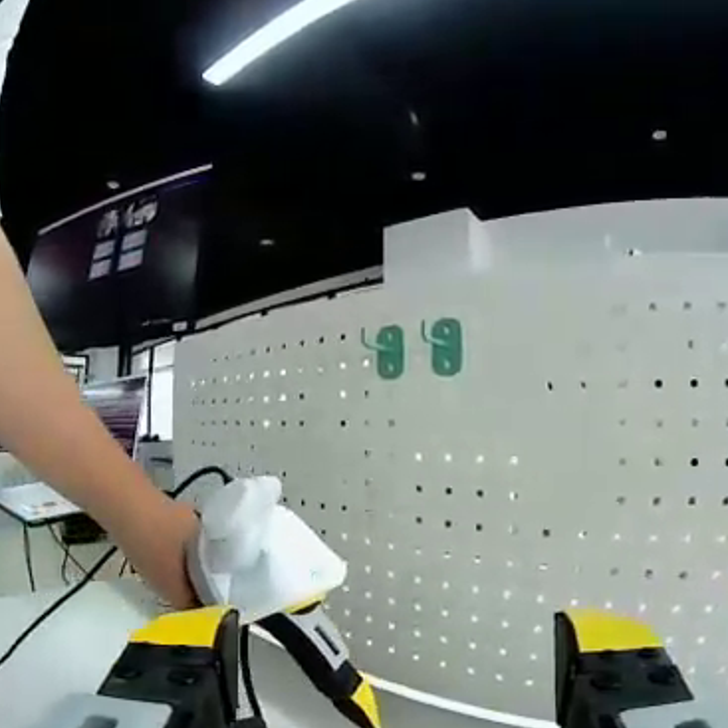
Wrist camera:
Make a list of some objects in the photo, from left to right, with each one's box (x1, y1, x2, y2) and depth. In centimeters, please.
- black television screen: [28, 167, 210, 351], 68.7 cm
- green metal hook: [361, 323, 405, 381], 34.7 cm
- green metal hook: [421, 317, 464, 377], 32.0 cm

